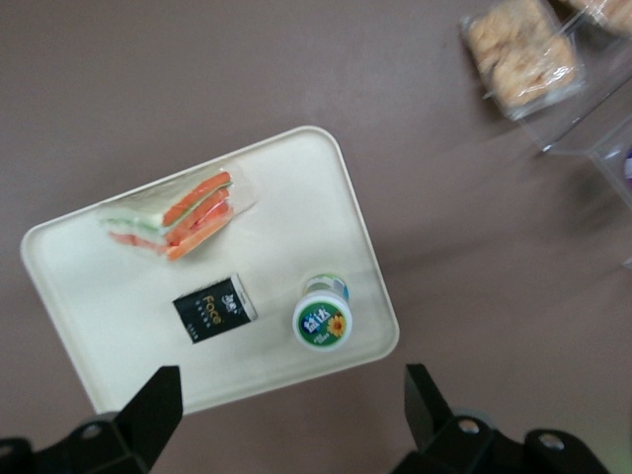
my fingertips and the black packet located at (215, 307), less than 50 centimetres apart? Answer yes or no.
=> Yes
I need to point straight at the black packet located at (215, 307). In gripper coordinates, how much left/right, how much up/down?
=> Left by 10.2 centimetres, down by 5.3 centimetres
